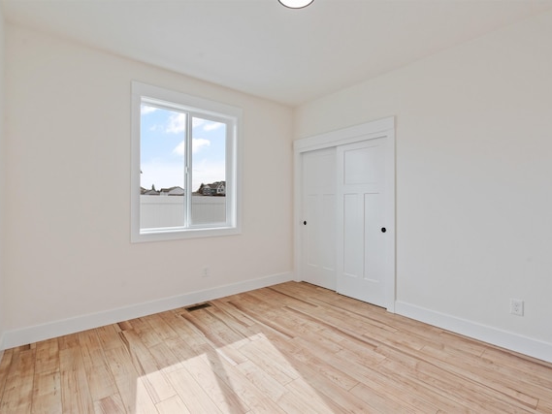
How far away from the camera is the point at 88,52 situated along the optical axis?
271cm

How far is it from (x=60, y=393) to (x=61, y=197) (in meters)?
1.58

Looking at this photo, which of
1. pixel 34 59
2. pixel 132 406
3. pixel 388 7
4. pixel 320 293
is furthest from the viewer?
pixel 320 293

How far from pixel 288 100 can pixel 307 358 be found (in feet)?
10.7

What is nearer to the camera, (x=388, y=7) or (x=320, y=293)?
(x=388, y=7)

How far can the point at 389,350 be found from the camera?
227 centimetres

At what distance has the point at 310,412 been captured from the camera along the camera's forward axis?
161 cm

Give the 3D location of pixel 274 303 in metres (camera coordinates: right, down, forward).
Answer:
(-0.02, 1.14, 3.34)

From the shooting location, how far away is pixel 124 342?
8.02 feet

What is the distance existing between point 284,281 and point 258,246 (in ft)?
2.38

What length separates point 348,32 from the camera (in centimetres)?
241

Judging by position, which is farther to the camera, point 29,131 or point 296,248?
point 296,248

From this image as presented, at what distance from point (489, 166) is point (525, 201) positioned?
0.39 metres

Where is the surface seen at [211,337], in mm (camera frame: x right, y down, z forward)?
(-566, 1163, 2528)

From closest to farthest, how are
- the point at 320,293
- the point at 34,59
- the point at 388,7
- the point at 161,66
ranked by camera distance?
1. the point at 388,7
2. the point at 34,59
3. the point at 161,66
4. the point at 320,293

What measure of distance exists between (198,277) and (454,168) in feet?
9.79

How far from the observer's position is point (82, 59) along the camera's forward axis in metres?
2.68

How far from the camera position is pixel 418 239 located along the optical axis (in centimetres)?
287

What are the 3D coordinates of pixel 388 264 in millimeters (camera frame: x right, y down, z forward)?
(1250, 634, 3097)

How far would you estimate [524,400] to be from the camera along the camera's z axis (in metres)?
1.68

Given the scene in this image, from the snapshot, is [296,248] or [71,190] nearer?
[71,190]

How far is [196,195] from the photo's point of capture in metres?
3.52

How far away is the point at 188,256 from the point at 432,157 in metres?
2.85
